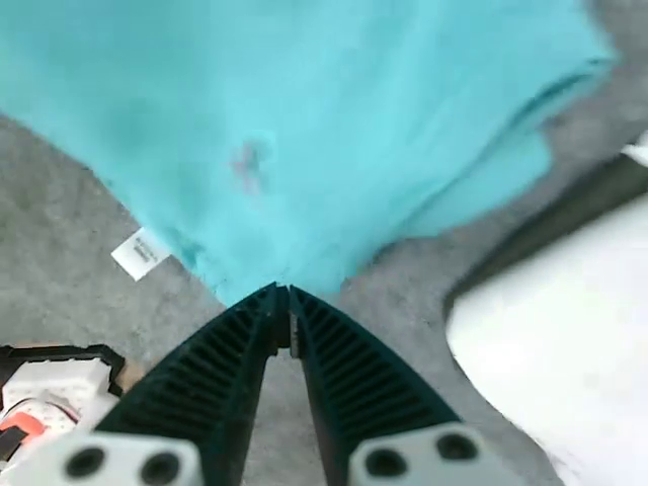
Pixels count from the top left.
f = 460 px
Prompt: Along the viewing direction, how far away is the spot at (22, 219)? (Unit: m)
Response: 0.202 m

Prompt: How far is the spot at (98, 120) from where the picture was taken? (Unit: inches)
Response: 6.8 in

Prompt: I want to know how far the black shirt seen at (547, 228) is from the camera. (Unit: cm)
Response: 16.3 cm

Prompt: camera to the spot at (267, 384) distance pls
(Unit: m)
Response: 0.244 m

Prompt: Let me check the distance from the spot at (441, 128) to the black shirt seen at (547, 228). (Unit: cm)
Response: 5.2 cm

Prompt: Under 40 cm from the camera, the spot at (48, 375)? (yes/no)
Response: yes

